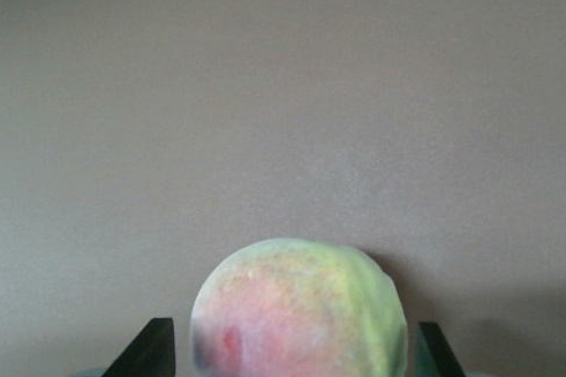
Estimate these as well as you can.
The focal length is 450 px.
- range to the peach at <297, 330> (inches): 5.2
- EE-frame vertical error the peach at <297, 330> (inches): up by 0.6
